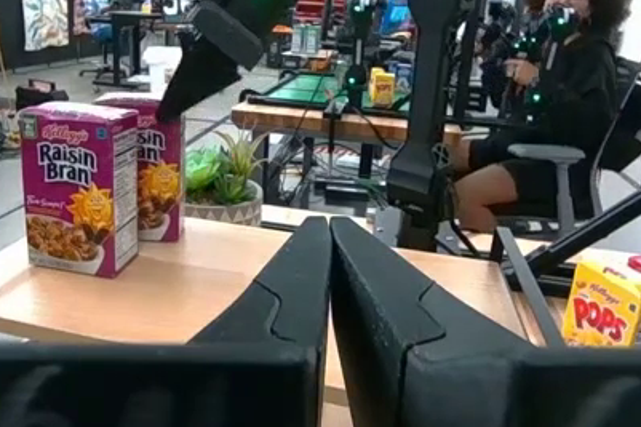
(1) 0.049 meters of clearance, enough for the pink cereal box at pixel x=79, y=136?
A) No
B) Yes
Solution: A
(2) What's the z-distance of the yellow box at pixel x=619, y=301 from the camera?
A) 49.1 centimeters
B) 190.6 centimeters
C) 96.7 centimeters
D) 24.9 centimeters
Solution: A
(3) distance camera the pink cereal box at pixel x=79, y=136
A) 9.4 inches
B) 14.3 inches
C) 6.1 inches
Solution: B
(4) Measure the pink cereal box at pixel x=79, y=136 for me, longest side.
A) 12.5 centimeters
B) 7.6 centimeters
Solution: A
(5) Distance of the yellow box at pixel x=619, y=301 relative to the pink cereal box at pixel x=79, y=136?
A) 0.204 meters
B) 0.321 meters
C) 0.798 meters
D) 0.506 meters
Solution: D
